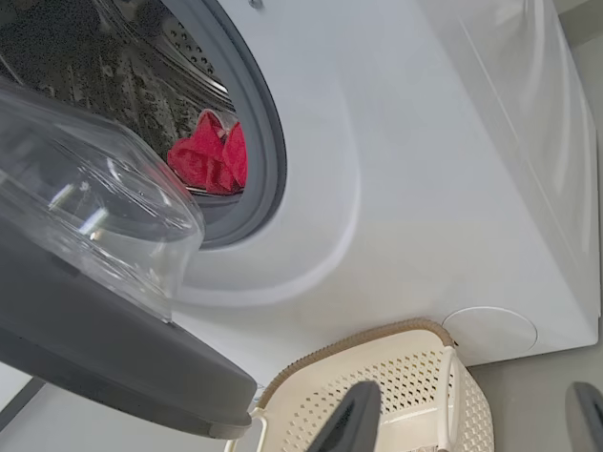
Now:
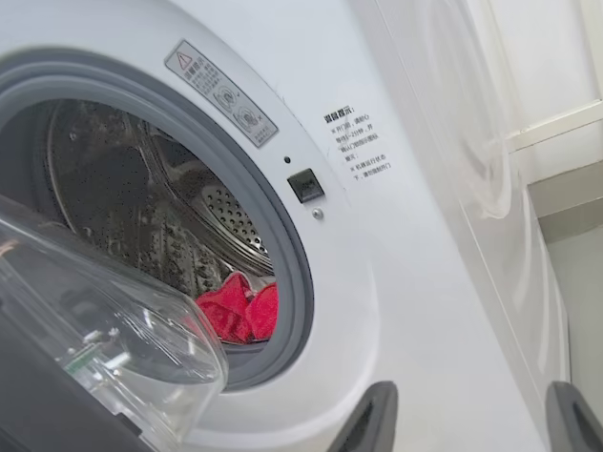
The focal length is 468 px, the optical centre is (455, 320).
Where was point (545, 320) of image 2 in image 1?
[565, 137]
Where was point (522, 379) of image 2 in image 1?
[532, 198]
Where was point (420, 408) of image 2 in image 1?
[422, 245]
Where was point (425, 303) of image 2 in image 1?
[404, 112]
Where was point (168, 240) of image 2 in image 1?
[139, 92]
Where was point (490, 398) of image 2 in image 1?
[497, 225]
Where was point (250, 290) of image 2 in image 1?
[222, 129]
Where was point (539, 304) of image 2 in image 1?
[557, 117]
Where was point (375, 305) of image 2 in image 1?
[348, 123]
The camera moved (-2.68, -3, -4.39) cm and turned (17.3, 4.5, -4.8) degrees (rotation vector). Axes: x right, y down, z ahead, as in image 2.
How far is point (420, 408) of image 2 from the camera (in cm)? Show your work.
In image 1: (422, 245)
Lens distortion: small
Corrected for the turn = (422, 245) rotated by (-17.3, -4.5, 4.8) degrees = (385, 383)
Parallax in x = 385 - 420 = -35 px
Pixels from centre = 385 - 455 = -70 px
Depth = (focal length * move right - pixels from centre * move ahead) / parallax = (468 * (-2.68) - (-70) * (-4.39)) / (-35) = (-1254.24 - 307.3) / (-35) = -1561.54 / (-35) = 44.6 cm
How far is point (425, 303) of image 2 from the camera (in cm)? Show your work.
In image 1: (404, 112)
Lens distortion: small
Corrected for the turn = (404, 112) rotated by (-17.3, -4.5, 4.8) degrees = (383, 259)
Parallax in y = 259 - 303 = -44 px
Pixels from centre = 259 - 320 = -61 px
Depth = (focal length * move down - pixels from centre * move ahead) / parallax = (468 * (-3) - (-61) * (-4.39)) / (-44) = (-1404 - 267.79) / (-44) = -1671.79 / (-44) = 38.0 cm
